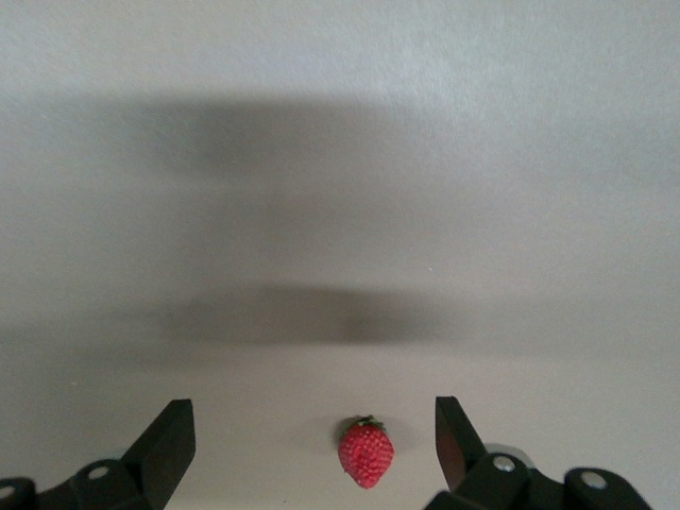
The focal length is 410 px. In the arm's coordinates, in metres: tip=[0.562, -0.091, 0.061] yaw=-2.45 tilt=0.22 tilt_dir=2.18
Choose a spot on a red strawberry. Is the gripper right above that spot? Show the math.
Red strawberry: at (364, 448)
Spot straight below the gripper: (323, 326)
Gap right in the picture ≈ 0.022 m
Gap up in the picture ≈ -0.066 m
Picture right, in the arm's axes = (cos(yaw), sin(yaw)) = (cos(-2.45), sin(-2.45)) = (-0.770, -0.638)
Picture up, in the arm's axes = (-sin(yaw), cos(yaw)) = (0.638, -0.770)
Move = gap right × picture right + gap up × picture up = 0.022 × (-0.770, -0.638) + (-0.066) × (0.638, -0.770) = (-0.059, 0.037) m
Goal = tip + move = (0.562, -0.091) + (-0.059, 0.037) = (0.503, -0.054) m
Distance to move = √((-0.059)² + 0.037²) = 0.070 m
Lined up (within 0.02 m)? 0.070 ≥ 0.02, so no
